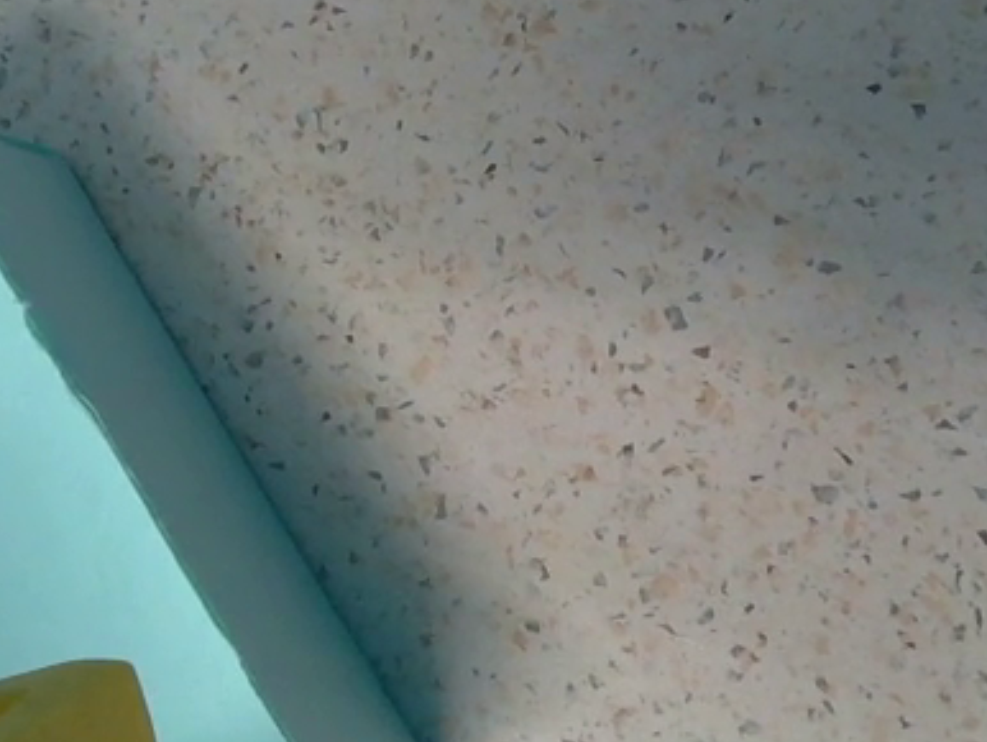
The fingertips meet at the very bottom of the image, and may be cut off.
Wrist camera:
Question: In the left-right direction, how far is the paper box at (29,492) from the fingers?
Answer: Left 12.5 cm.

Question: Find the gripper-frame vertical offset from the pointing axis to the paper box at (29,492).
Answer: Down 4.7 cm.

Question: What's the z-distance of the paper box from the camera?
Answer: 20.4 cm.

